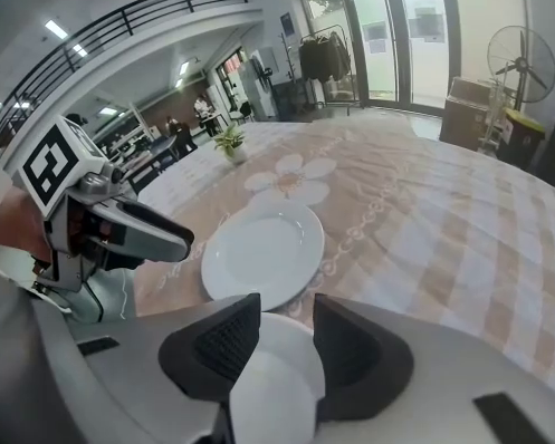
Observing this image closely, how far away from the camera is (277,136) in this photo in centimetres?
45.8

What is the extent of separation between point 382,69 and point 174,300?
3493 millimetres

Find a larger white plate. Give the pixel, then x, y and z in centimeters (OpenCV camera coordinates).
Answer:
[262, 250], at (-1.7, 3.4, 19.8)

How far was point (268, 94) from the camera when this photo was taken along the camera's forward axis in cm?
306.8

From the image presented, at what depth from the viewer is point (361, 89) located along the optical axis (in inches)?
89.50

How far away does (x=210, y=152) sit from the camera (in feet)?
1.85

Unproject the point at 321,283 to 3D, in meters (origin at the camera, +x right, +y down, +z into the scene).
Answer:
(0.040, 0.059, 0.151)

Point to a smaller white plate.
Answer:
[275, 391]

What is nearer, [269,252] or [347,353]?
[347,353]

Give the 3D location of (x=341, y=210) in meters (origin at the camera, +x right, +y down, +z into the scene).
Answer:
(0.081, -0.014, 0.202)

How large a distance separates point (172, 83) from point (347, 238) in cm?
614.9

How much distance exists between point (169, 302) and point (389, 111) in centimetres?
344.9

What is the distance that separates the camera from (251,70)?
2.89 m

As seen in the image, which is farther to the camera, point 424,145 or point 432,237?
point 424,145

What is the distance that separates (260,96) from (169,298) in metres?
4.37

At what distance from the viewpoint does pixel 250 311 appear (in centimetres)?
9.5

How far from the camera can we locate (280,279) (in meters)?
0.16

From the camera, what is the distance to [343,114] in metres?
2.47

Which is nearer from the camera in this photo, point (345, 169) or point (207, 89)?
point (345, 169)
